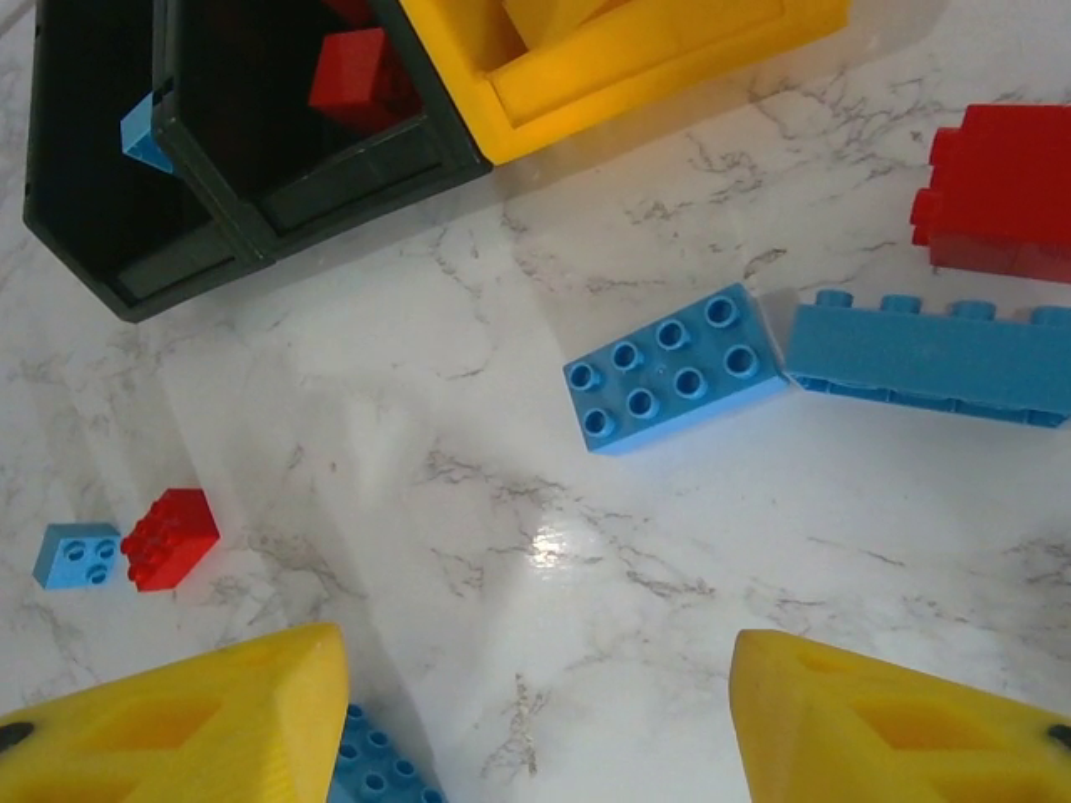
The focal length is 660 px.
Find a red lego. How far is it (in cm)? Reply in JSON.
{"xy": [1003, 188], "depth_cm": 15.3}
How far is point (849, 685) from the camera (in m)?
0.07
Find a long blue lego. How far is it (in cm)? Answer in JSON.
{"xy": [929, 355], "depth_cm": 15.6}
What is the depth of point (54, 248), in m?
0.33
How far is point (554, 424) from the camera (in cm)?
24.3
